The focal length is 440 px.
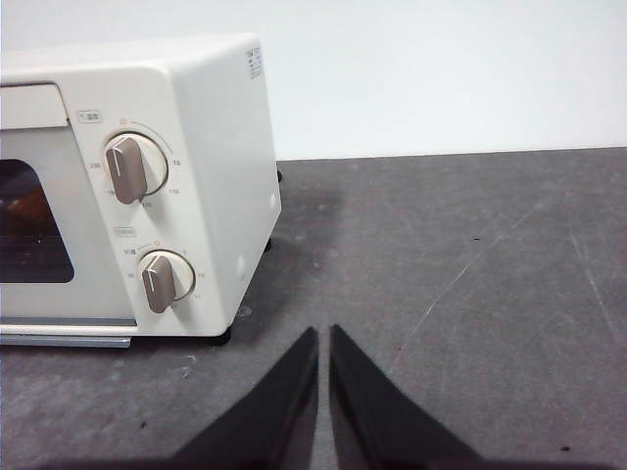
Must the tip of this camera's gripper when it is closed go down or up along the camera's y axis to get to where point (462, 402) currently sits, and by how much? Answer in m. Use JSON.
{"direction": "down", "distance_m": 0.076}

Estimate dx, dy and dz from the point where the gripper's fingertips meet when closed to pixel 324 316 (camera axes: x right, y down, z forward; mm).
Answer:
(2, 39, 239)

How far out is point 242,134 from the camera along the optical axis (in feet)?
1.107

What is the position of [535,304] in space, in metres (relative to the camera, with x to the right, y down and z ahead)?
(0.173, 0.057, 0.359)

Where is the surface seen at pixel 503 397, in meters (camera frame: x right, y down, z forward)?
(0.114, 0.103, 0.279)

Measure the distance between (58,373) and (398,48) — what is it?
57.6 cm

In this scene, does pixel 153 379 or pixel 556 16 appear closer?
pixel 153 379

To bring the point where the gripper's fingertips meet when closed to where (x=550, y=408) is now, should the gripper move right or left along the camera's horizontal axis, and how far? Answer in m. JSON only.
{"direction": "right", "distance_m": 0.138}

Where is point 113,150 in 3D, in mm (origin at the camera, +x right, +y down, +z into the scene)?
(-107, -43, 227)

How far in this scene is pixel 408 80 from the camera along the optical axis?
66.3cm

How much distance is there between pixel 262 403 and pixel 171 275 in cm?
21.6

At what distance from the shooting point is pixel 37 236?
28.7cm

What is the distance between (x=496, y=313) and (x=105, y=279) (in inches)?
11.41

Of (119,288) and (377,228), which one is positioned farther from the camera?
(377,228)

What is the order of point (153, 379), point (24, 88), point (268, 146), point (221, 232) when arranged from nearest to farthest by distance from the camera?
1. point (24, 88)
2. point (221, 232)
3. point (153, 379)
4. point (268, 146)

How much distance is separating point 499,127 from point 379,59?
214mm

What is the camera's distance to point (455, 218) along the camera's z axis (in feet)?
1.661

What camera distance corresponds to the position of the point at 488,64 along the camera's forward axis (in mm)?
644

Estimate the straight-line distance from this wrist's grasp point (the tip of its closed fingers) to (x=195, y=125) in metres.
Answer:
0.173

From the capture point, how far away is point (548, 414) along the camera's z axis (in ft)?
0.872

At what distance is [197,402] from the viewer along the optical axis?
0.290 metres

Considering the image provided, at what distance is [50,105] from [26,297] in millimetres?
149

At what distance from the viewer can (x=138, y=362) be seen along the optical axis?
1.073ft

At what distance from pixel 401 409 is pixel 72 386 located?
1.009 ft

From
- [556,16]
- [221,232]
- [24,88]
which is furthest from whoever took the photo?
[556,16]

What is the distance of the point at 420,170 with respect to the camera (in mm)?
653

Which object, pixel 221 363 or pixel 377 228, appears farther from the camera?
pixel 377 228
